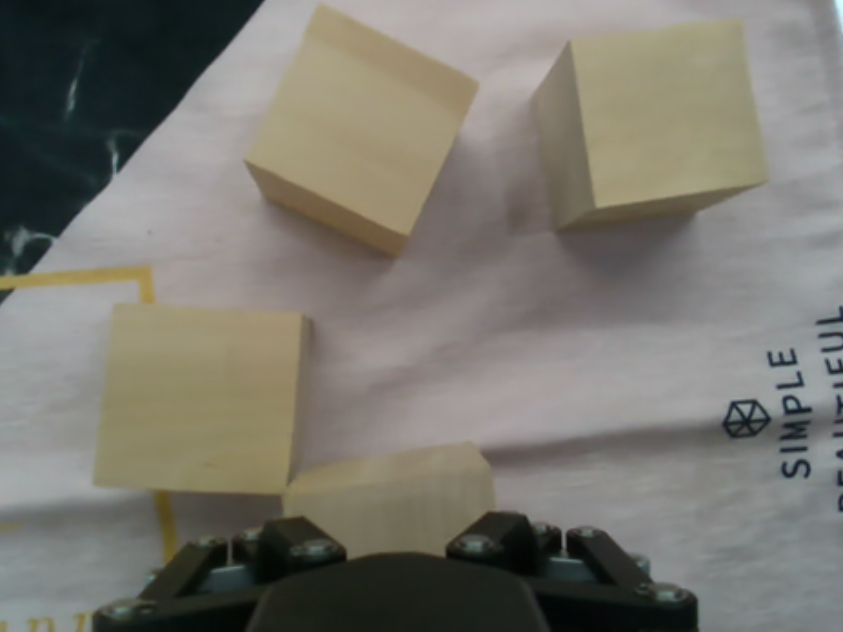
Query: Suppose the light-tan wooden cube @ (206, 365) gets bumped rightward in the photo. Does that move it toward the centre?
Result: Yes.
Query: Dragging a cursor across the photo from the left edge to the right edge, which would it pass first, the block @ (371, 104) or the light-tan wooden cube @ (206, 365)?
Result: The light-tan wooden cube.
Query: Suppose the photo is turned upside down. Does the block @ (371, 104) end up nearer the bottom than the light-tan wooden cube @ (206, 365)?
Result: Yes.
